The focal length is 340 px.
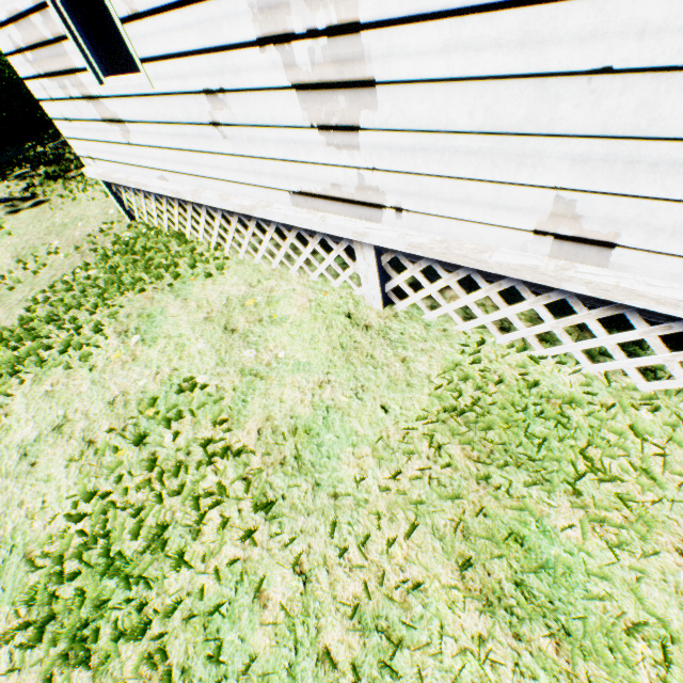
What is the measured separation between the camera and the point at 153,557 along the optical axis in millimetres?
2174

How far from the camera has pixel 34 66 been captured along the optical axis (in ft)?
13.0

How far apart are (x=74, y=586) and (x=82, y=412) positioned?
1438 millimetres

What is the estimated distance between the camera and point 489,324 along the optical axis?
8.78 feet

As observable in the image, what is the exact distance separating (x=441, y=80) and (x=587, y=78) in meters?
0.61

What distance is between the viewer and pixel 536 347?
255cm

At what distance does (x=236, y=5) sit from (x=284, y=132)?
68cm

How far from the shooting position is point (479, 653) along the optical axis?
1577mm

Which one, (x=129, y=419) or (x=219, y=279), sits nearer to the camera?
(x=129, y=419)

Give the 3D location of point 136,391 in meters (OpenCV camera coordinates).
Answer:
(-1.90, 0.46, 3.16)

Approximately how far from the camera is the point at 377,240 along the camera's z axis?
247 centimetres

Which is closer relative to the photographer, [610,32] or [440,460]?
[610,32]

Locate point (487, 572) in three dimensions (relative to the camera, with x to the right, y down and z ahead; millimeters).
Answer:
(760, 1206, 1782)

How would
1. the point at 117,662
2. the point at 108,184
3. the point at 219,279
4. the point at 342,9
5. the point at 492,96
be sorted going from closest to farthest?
1. the point at 492,96
2. the point at 342,9
3. the point at 117,662
4. the point at 219,279
5. the point at 108,184

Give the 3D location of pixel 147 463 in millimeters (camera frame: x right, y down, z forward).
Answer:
(-1500, 946, 2645)

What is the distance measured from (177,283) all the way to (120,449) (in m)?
2.20

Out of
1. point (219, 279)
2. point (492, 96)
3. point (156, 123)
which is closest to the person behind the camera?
point (492, 96)

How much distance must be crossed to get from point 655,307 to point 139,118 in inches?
176

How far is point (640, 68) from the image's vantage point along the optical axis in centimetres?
124

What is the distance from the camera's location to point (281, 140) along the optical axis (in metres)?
2.50

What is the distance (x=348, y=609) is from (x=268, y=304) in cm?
272

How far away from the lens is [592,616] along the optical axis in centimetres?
159

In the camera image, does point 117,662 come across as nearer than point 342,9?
No
